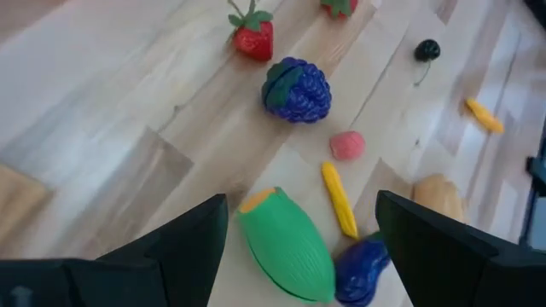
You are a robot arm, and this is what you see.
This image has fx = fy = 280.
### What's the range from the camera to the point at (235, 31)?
8.3 inches

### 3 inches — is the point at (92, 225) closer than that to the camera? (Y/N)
N

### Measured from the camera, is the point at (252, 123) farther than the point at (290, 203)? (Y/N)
Y

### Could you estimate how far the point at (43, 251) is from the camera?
6.0 inches

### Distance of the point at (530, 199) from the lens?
14.6 inches

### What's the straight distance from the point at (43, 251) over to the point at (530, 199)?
20.6 inches

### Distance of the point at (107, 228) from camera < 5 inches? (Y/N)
N

